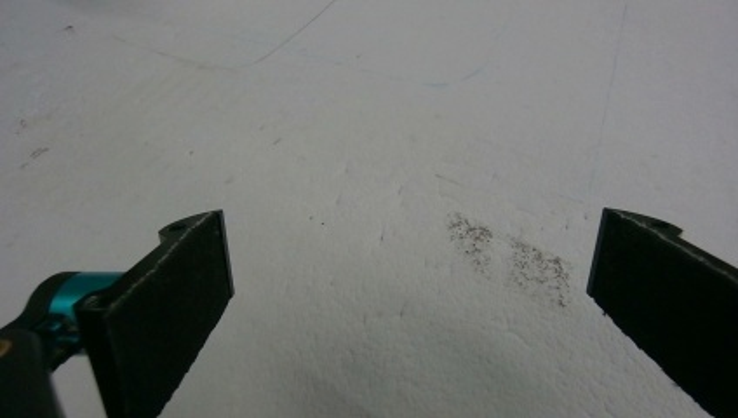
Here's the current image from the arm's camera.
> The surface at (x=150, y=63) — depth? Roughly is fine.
25 centimetres.
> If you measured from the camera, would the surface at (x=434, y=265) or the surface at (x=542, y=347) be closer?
The surface at (x=542, y=347).
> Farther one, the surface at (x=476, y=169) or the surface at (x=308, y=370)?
The surface at (x=476, y=169).
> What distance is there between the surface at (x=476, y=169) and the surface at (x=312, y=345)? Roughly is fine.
11 centimetres.
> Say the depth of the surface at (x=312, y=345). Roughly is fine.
13 centimetres.
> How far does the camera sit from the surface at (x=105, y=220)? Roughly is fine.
17 centimetres.
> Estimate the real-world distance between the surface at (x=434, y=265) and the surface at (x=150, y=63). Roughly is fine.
23 centimetres.
